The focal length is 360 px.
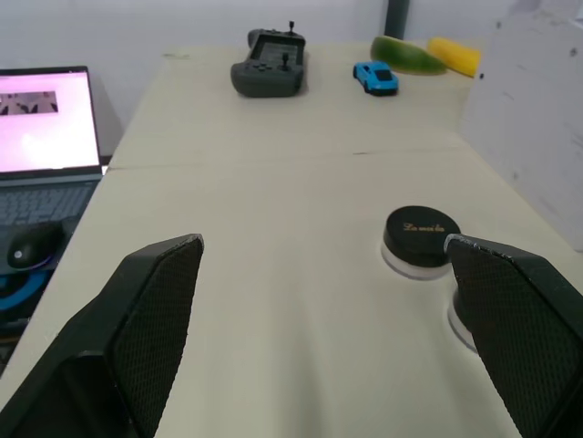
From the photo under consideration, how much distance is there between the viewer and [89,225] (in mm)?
299

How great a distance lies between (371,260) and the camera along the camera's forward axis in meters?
0.268

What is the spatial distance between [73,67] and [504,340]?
91.6 centimetres

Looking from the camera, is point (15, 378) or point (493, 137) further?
point (493, 137)

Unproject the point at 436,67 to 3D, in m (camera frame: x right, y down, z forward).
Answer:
(0.226, -0.228, 0.551)

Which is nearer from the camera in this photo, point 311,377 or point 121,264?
point 121,264

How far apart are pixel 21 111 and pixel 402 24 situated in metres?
0.860

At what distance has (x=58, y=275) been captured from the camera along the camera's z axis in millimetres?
260

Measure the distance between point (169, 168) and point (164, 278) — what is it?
30.7 centimetres

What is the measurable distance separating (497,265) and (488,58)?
34.0cm

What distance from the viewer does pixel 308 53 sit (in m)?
0.620

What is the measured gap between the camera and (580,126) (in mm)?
254

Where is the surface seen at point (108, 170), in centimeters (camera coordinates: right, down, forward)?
(-18.2, -4.6, 36.0)

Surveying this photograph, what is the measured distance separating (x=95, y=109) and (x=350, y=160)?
74.1 centimetres

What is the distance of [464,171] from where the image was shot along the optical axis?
0.354 m

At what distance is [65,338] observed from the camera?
0.058 metres

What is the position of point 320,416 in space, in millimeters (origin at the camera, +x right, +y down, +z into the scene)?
(16, 105, 187)

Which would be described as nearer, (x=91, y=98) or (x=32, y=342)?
(x=32, y=342)

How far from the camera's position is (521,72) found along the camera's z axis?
0.304 m

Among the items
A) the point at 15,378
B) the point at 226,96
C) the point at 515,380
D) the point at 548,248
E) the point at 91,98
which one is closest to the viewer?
the point at 515,380

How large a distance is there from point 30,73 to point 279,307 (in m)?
0.807

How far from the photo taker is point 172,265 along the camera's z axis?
0.079m

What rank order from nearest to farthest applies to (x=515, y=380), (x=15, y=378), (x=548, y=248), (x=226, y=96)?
(x=515, y=380)
(x=15, y=378)
(x=548, y=248)
(x=226, y=96)
